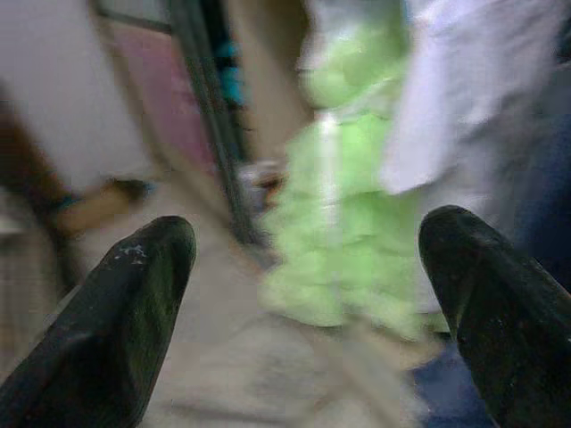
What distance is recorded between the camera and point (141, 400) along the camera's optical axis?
7.1cm

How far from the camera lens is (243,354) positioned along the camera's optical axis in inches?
36.78

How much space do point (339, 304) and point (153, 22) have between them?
0.802 meters

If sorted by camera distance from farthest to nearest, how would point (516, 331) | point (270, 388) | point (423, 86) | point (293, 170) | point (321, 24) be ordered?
1. point (270, 388)
2. point (293, 170)
3. point (321, 24)
4. point (423, 86)
5. point (516, 331)

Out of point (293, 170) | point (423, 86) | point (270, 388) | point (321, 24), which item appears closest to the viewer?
point (423, 86)

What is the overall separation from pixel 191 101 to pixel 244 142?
0.589 feet

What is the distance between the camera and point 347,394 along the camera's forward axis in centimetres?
84.1

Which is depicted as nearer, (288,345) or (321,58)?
(321,58)

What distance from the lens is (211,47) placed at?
0.853 meters

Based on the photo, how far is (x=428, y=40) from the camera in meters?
0.401

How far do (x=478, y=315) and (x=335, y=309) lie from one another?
0.719 m

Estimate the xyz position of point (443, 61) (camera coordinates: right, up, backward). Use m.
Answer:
(0.174, 0.171, -0.405)

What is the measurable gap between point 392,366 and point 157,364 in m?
0.818

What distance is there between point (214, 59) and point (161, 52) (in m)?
0.162

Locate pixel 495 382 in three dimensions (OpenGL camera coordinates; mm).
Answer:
(39, -32, -69)

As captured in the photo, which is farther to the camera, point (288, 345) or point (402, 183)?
point (288, 345)

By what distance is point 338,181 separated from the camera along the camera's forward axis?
631 mm

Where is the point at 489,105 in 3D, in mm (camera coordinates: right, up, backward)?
(239, 129, -430)

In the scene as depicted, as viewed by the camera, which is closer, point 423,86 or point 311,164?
point 423,86

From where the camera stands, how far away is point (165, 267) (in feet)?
0.260

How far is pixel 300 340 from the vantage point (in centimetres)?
94.3

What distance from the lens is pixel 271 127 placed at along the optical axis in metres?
0.981

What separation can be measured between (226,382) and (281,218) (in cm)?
44.8
